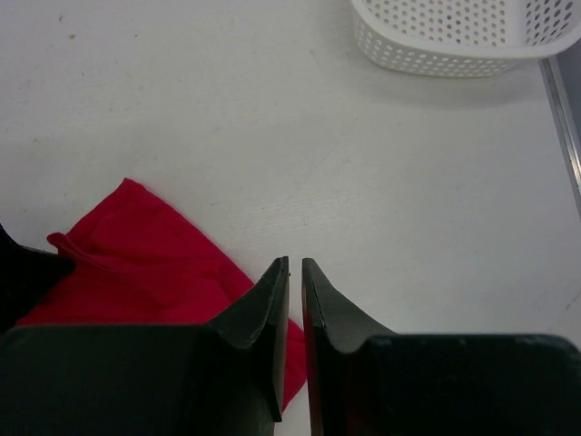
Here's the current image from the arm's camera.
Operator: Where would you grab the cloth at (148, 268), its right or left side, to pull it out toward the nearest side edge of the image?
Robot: Left
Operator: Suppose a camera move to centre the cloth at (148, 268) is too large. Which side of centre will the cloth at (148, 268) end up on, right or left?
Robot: Right
